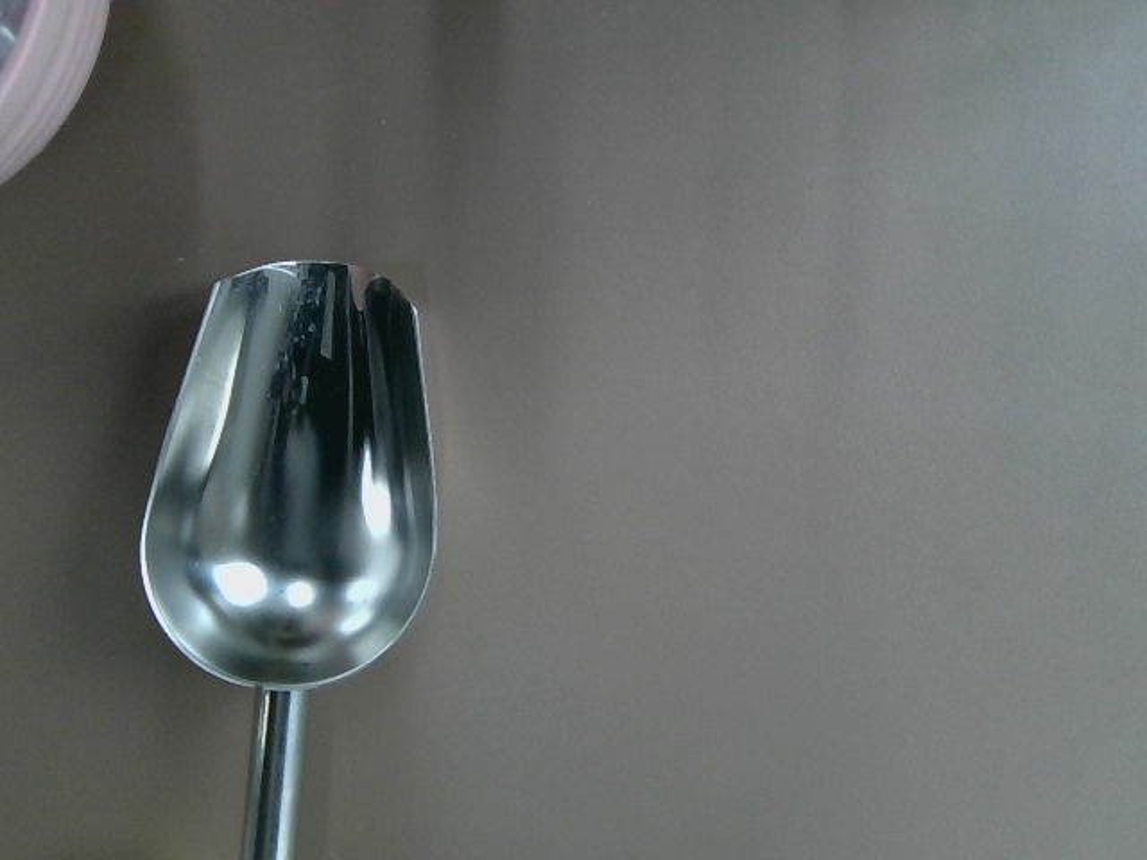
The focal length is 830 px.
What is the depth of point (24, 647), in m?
0.32
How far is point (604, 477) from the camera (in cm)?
33.1
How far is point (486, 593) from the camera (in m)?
0.33
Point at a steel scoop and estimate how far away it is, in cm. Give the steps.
Pixel: (289, 541)
Opposite edges: (144, 523), (421, 592)
Span in the image = sqrt((421 - 144)^2 + (592 - 523)^2) = 285 px
Actual span: about 9.6 cm
Distance = focal length * actual span / span in the image = 830 * 9.6 / 285 = 28.0 cm
